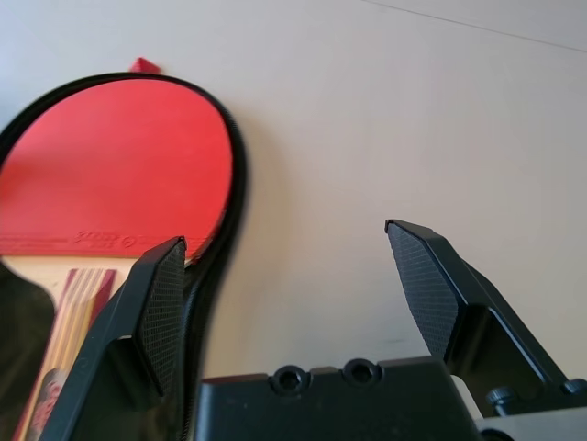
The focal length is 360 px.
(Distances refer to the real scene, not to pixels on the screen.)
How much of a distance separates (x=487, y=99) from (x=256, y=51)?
17.8 centimetres

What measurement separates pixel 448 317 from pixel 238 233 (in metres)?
0.16

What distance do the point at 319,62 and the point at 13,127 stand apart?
0.22 meters

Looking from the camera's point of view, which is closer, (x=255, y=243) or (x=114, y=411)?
(x=114, y=411)

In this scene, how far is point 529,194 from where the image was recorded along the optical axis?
9.37 inches

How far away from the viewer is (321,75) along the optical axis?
270 mm

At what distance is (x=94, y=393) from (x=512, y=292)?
223 mm

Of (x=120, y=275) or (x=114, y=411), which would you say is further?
(x=120, y=275)

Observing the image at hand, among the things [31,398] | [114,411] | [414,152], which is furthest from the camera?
[414,152]

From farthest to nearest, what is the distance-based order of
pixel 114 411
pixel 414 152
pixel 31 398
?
pixel 414 152, pixel 31 398, pixel 114 411

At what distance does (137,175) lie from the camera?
0.23 metres

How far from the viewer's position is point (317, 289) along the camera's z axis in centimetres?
21.5

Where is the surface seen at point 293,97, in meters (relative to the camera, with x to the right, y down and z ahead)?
(0.003, -0.089, 0.262)

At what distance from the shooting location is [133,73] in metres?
0.26

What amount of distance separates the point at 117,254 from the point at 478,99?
271 millimetres

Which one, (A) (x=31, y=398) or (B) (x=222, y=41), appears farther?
(B) (x=222, y=41)

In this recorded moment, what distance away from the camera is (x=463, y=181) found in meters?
0.24

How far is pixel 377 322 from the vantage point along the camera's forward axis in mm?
208

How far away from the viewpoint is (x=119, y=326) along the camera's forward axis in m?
0.08

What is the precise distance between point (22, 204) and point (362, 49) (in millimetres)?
261

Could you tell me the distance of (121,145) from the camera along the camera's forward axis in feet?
0.78

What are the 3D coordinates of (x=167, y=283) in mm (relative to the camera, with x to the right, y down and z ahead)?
(-35, 18, 106)

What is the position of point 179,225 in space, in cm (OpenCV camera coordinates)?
(-6.5, 0.3, 21.6)
